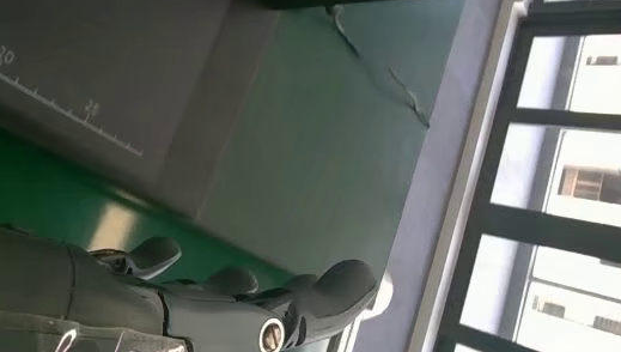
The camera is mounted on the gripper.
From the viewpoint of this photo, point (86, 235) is 31.4 centimetres away.
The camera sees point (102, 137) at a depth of 28.3 centimetres.
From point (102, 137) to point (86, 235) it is 6.9 centimetres.
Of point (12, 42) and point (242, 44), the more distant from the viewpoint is point (242, 44).
